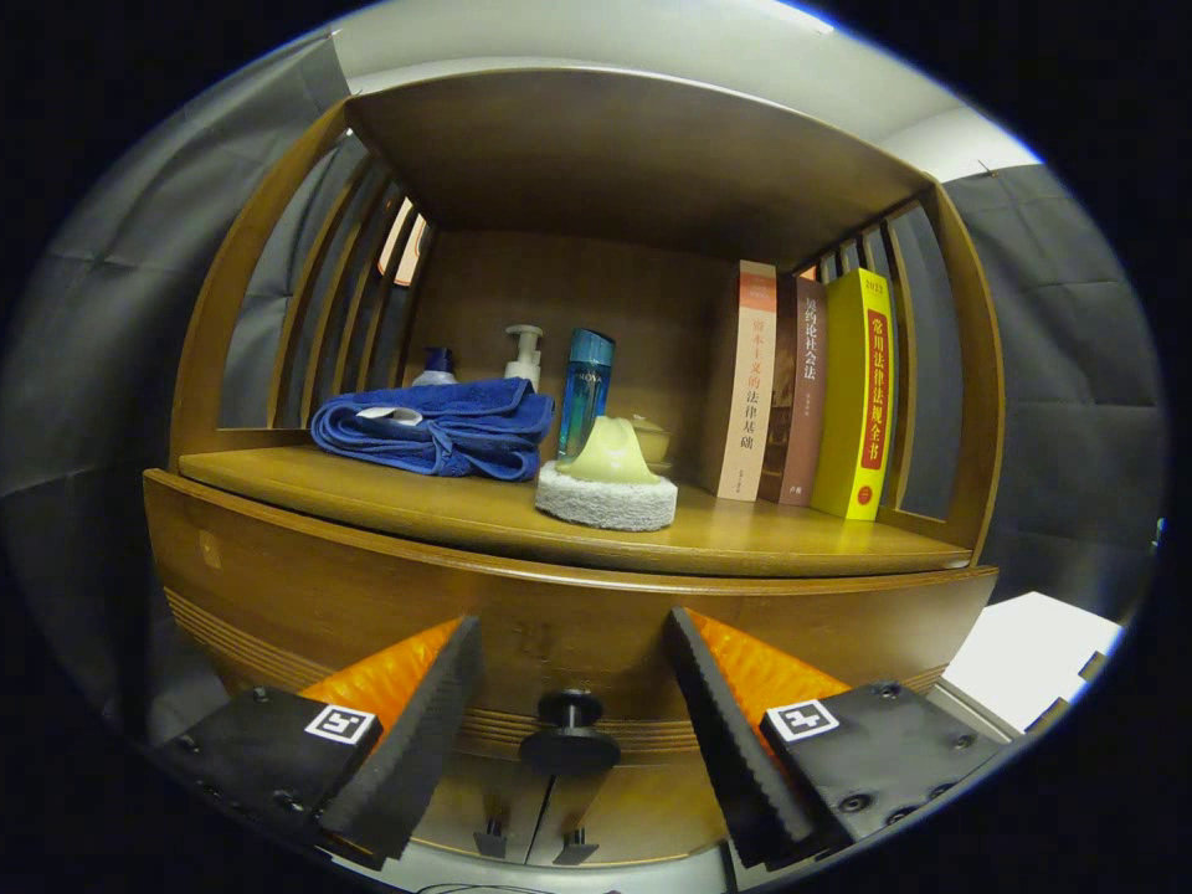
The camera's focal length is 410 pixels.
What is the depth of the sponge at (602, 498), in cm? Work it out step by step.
Physical span ≈ 7.7 cm
Edges: (536, 488), (675, 509)
Apparent span = √((675 − 536)² + (509 − 488)²) = 141 px
Depth = focal length × physical span / apparent span = 410 × 7.7 / 141 = 22.4 cm
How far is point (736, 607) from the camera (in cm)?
15.4
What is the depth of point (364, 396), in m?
0.327
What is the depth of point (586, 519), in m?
0.207
